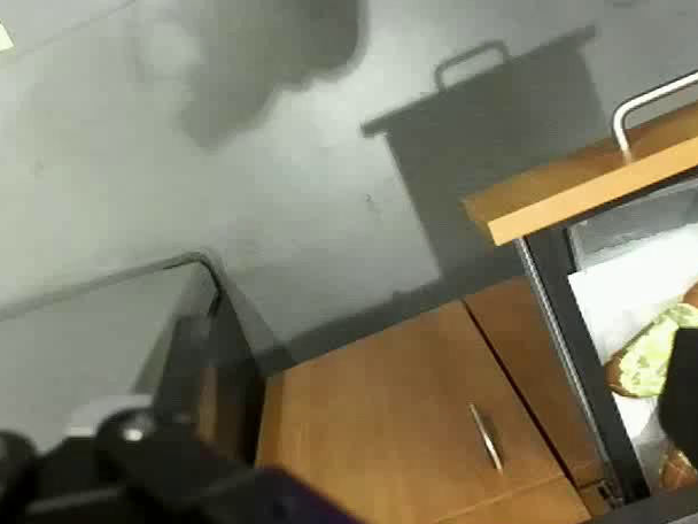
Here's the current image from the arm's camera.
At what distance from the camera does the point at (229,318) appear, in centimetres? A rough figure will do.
Close to 141 centimetres.
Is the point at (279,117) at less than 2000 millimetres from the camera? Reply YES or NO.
YES
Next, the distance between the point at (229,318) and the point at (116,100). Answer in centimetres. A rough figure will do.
Estimated: 42 centimetres.
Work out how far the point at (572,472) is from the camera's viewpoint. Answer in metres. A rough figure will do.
The point at (572,472) sits about 0.80 metres away.
